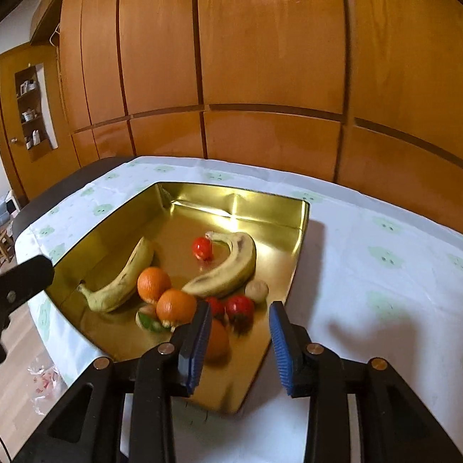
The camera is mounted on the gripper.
How much jaw opening does the small brown kiwi near <257, 290> require (centimeters)? 2.5 cm.
Give me the depth of the small brown kiwi near <257, 290>. Answer in centimeters. 22.2 cm.
